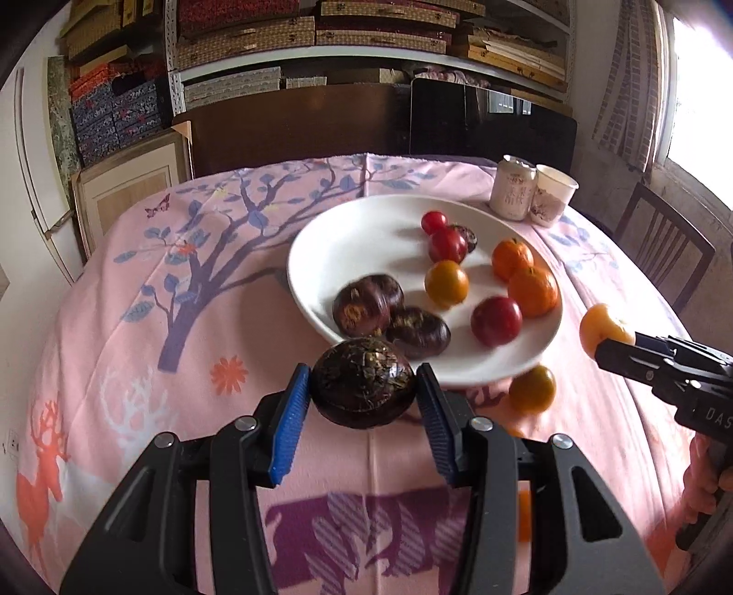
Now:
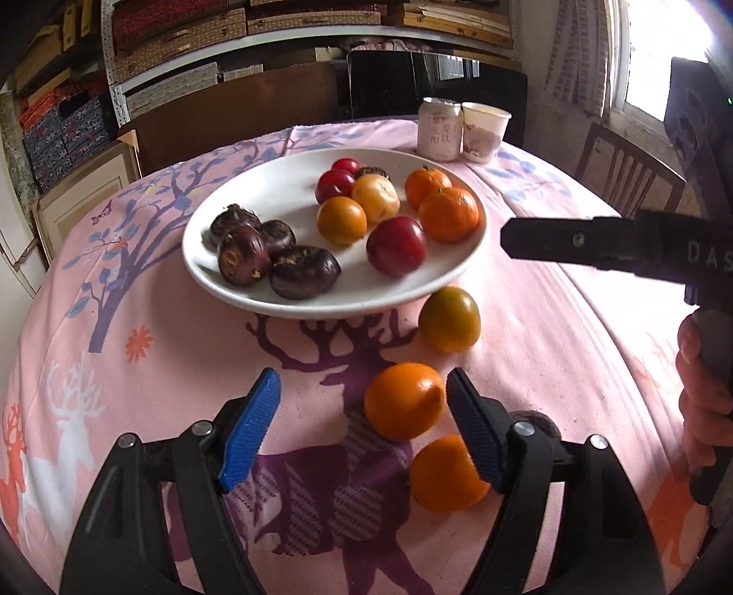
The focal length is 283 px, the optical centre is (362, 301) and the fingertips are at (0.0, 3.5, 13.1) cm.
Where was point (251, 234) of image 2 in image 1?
[376, 292]
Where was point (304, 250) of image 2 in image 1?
[420, 313]
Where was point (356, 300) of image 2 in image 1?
[461, 365]
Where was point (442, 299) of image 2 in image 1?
[534, 375]
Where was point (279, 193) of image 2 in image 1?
[370, 234]
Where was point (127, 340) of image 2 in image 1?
[212, 367]
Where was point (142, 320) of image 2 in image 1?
[232, 349]
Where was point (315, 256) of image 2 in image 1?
[433, 322]
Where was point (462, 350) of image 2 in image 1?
[536, 413]
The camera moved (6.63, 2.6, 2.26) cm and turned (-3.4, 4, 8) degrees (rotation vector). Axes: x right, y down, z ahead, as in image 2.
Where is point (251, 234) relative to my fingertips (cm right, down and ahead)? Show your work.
In image 1: (376, 292)
Lens distortion: too large to triangulate
Depth by eye: about 16.6 cm
Right of the camera: about -7.0 cm
Down from the camera: about -4.3 cm
Offset = (right, down, depth) - fingertips = (-7.0, -4.3, 16.6) - (0.0, 3.5, 13.1) = (-7.0, -7.8, 3.5) cm
Between the fingers? no
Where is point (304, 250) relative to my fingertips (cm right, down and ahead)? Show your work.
In image 1: (420, 313)
Lens distortion: small
Without the rotation = (420, 313) rotated by (3.4, -4, -8) degrees = (400, 289)
Shift in x = 400 - 304 = 96 px
Pixels from centre = 400 - 362 = 38 px
Depth = (focal length * move right - pixels from centre * move ahead) / shift = (283 * 6.63 - 38 * 2.26) / 96 = (1876.29 - 85.88) / 96 = 1790.41 / 96 = 18.7 cm
Right of the camera = (x - centre x) * depth / focal length = (304 - 362) * 18.7 / 283 = -3.8 cm
Down from the camera = (y - centre y) * depth / focal length = (250 - 301) * 18.7 / 283 = -3.4 cm
Offset = (right, down, depth) - fingertips = (-3.8, -3.4, 18.7) - (0.0, 3.5, 13.1) = (-3.8, -6.9, 5.6) cm
Between the fingers? no
